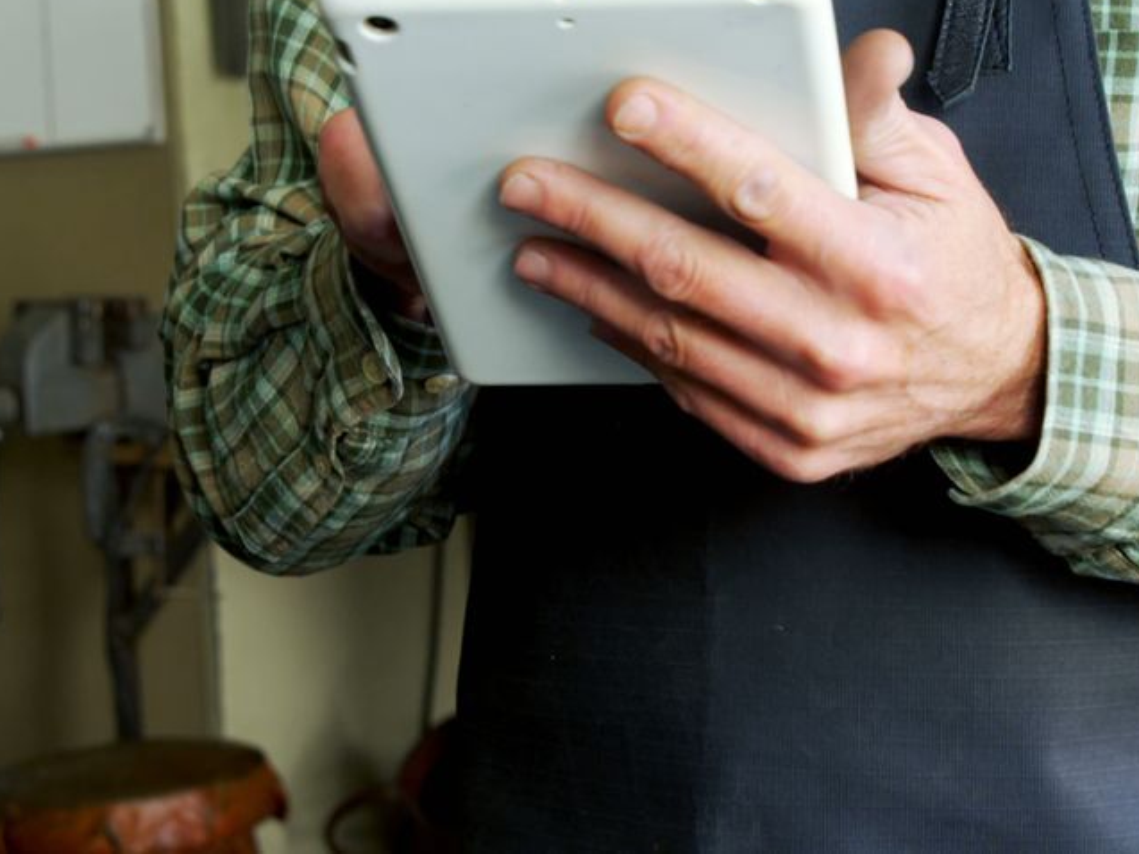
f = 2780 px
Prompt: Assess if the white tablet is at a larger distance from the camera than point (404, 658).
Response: No

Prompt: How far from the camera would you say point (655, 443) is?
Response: 95.1 cm

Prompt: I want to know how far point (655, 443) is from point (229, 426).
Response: 16.0 cm

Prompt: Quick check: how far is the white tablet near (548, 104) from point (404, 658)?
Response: 176.2 cm

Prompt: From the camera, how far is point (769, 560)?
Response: 91.6 cm

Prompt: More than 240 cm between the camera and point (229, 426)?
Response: No

